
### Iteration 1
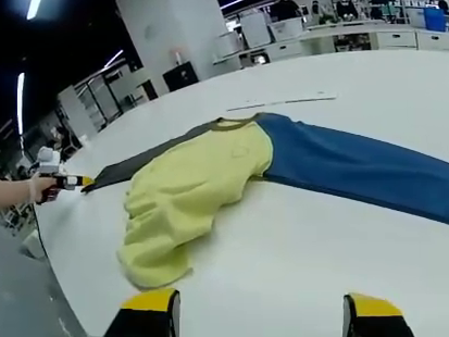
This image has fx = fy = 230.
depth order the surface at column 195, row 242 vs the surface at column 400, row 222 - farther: the surface at column 195, row 242
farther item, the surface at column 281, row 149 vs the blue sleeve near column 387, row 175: the surface at column 281, row 149
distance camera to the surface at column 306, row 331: 126 millimetres

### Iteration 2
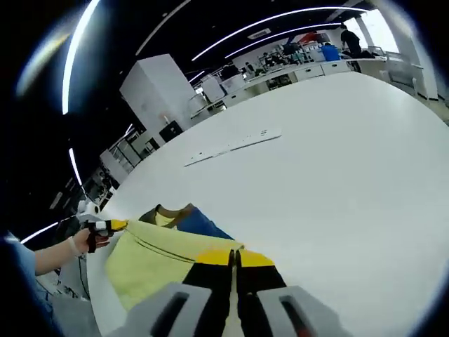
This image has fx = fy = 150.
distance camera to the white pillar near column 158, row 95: 2189 millimetres
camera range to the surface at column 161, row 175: 502 millimetres
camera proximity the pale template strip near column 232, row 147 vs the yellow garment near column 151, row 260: the yellow garment
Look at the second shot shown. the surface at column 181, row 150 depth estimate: 617 millimetres
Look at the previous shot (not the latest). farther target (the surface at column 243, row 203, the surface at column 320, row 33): the surface at column 320, row 33
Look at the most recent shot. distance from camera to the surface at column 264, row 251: 122 millimetres
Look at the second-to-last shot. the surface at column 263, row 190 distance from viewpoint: 281 millimetres
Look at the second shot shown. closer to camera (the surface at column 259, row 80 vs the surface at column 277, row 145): the surface at column 277, row 145
